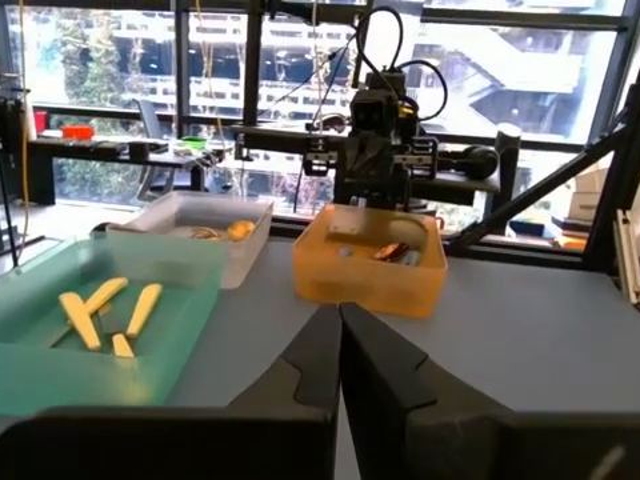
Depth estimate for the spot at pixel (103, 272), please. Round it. The depth is 52 centimeters.
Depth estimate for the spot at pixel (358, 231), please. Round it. The depth is 74 centimeters.
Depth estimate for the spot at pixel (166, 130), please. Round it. The depth is 340 centimeters.
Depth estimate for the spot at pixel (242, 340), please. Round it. The depth is 44 centimeters.
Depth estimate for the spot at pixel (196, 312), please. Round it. The depth is 41 centimeters.
